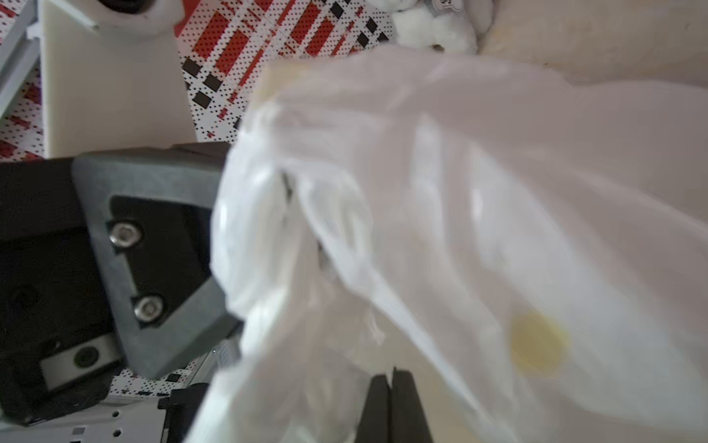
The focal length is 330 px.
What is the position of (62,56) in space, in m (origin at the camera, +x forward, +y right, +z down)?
(0.118, -0.095, -0.050)

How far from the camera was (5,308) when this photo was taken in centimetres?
10.3

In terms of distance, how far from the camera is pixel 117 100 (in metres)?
0.130

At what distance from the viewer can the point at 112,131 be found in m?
0.131

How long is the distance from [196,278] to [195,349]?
2.2 centimetres

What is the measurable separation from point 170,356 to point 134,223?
0.038 metres

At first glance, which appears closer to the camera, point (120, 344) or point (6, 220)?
point (6, 220)

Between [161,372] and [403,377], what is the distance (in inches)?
2.95

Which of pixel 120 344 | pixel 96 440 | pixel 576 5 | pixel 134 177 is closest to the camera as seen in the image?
pixel 134 177

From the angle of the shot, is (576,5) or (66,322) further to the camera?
(576,5)

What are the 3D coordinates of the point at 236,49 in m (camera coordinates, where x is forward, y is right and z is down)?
(0.559, -0.189, -0.264)

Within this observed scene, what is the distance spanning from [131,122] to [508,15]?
0.518 m

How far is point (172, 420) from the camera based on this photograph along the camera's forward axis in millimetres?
366

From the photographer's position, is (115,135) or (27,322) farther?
(115,135)

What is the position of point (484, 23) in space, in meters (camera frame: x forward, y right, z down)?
(0.469, 0.196, -0.276)

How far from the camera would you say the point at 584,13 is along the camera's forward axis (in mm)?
369

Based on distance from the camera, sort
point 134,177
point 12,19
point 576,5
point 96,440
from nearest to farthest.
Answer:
point 134,177 < point 96,440 < point 576,5 < point 12,19

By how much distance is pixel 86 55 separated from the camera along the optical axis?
121 mm

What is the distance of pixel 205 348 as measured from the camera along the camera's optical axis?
0.338 feet

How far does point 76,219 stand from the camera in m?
0.108

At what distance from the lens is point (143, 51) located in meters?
0.131

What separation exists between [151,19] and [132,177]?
2.53 inches

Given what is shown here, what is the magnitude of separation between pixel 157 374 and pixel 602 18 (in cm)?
49.5
